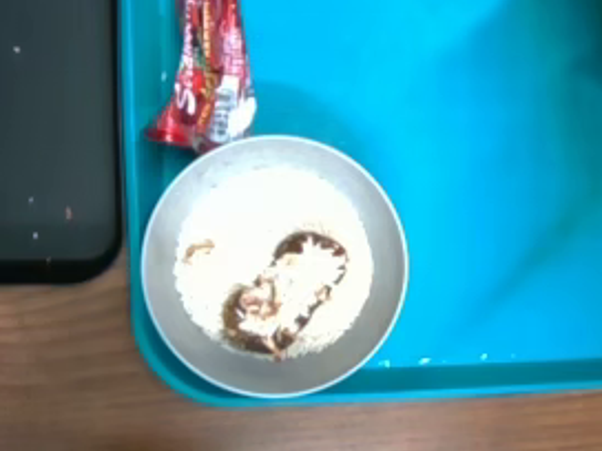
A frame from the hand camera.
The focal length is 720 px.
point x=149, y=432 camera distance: 37.3 cm
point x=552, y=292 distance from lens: 38.9 cm
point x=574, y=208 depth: 39.0 cm
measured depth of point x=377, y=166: 38.1 cm
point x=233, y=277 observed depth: 35.8 cm
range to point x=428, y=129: 38.3 cm
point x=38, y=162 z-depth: 36.8 cm
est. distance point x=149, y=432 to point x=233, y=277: 9.3 cm
